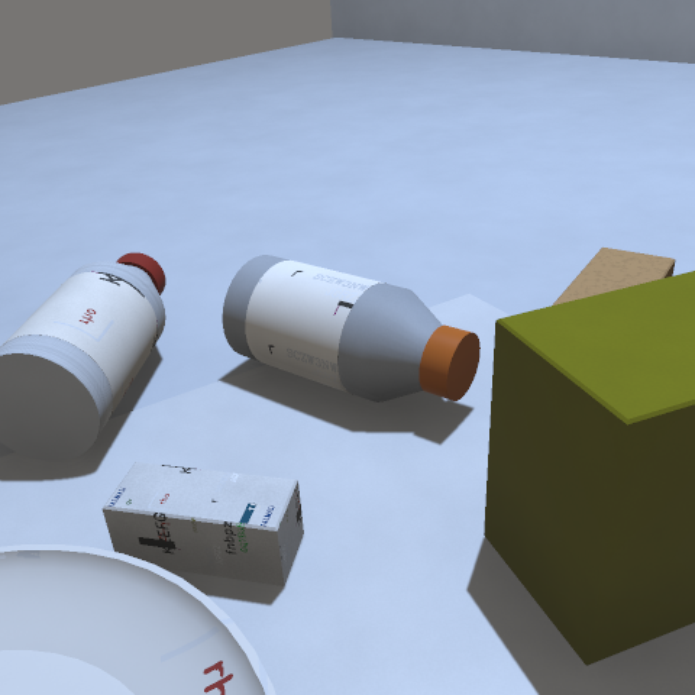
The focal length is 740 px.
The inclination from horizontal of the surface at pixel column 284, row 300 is 42°.
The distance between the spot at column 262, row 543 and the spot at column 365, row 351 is 10 cm.
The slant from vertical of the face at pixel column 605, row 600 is 0°.
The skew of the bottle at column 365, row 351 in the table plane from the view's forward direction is 53°.
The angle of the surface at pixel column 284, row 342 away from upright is 6°.
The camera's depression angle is 30°.
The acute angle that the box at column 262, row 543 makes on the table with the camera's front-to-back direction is 76°.
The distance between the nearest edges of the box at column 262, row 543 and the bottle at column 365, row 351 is 7 cm.
